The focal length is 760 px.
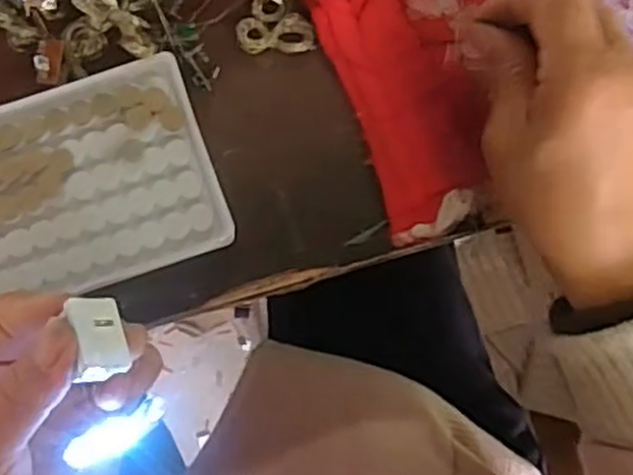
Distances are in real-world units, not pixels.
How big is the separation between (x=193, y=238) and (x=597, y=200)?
16.7 centimetres

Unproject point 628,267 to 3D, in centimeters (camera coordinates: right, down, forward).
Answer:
(12.0, 1.0, 32.4)

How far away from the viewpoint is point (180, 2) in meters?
0.355

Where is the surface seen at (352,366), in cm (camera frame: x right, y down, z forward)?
(1.7, 7.5, 46.8)

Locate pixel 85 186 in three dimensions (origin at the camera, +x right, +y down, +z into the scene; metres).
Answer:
(-0.108, -0.024, 0.335)

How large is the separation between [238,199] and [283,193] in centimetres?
2.2

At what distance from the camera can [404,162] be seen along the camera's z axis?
36.9 cm

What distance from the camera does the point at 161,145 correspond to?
13.46 inches

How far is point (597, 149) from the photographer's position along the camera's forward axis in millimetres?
307

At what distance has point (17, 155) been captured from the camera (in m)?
0.329

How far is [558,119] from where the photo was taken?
1.006ft

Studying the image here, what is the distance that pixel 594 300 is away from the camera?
1.089 ft

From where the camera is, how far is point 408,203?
369 millimetres

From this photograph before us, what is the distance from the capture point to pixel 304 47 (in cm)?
37.0
